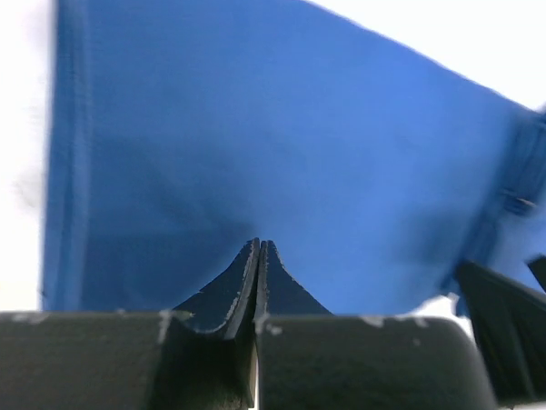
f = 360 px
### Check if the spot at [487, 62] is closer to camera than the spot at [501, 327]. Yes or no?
no

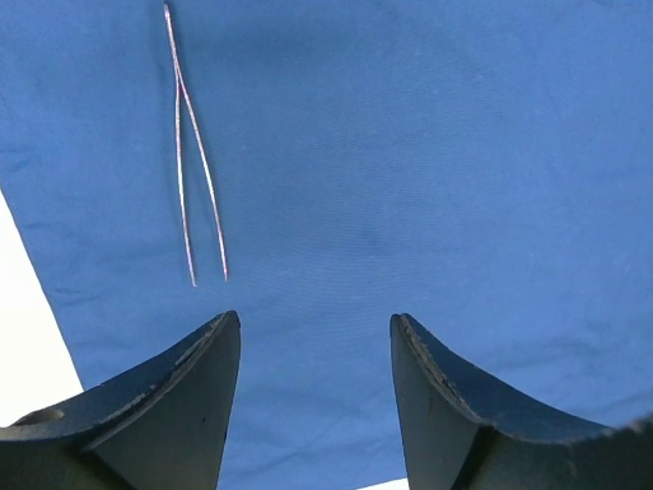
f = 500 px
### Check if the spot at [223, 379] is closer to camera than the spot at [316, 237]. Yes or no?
yes

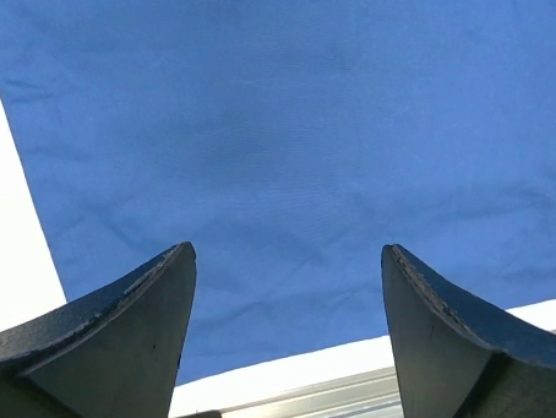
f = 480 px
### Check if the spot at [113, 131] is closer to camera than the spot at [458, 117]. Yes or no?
yes

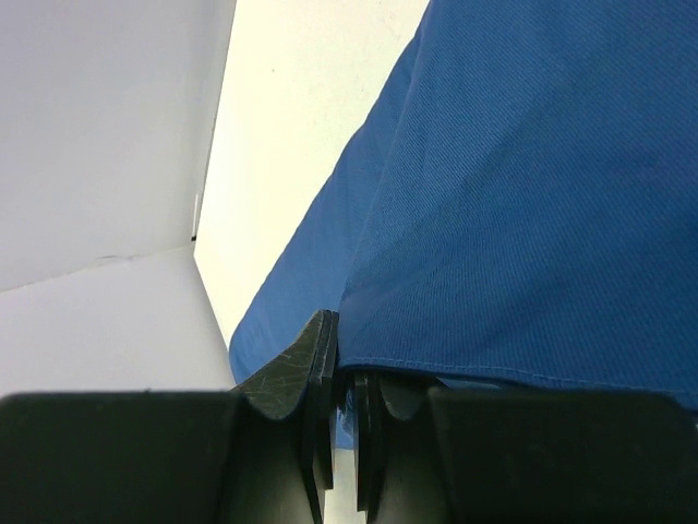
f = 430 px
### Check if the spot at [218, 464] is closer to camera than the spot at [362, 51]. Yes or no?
yes

